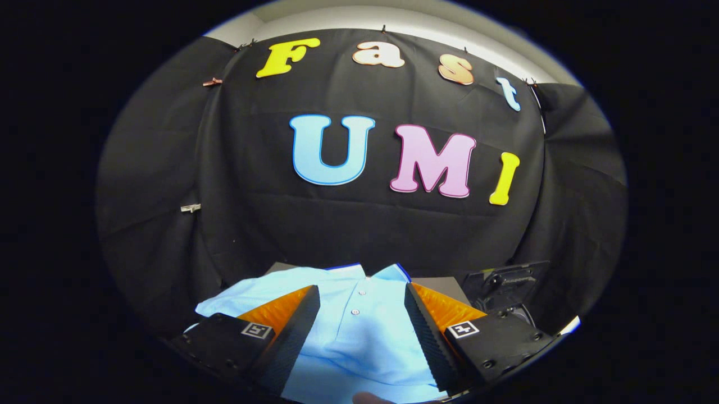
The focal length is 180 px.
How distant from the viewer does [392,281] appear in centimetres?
27.1

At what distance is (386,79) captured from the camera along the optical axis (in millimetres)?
590

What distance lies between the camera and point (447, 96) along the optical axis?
2.029 ft

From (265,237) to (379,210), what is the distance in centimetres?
54.7

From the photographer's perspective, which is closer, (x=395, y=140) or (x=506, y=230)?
(x=395, y=140)

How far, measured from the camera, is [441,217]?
79.0cm

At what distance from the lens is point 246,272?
826mm

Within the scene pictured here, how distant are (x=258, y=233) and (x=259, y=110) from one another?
646mm

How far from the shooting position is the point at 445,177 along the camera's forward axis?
0.73 meters

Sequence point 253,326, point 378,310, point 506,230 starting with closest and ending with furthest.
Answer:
1. point 253,326
2. point 378,310
3. point 506,230

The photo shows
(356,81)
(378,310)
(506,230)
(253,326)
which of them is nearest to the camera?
(253,326)

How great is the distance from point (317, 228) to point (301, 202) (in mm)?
144

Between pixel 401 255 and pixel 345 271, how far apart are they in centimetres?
58.2

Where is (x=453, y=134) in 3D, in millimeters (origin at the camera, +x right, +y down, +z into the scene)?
(391, -378, 678)

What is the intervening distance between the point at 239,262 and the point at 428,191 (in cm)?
104.9

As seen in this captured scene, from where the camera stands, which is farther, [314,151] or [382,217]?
[382,217]

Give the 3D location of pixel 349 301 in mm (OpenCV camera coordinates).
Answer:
(-19, 138, 213)

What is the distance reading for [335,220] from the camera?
76.7 centimetres

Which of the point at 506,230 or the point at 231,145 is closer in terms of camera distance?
the point at 231,145

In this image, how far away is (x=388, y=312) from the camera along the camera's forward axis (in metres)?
0.20

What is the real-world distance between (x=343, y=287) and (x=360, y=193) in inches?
21.12

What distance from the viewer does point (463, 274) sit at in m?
0.91

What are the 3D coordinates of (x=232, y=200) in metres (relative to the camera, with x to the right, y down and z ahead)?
(-0.621, -0.048, 0.705)
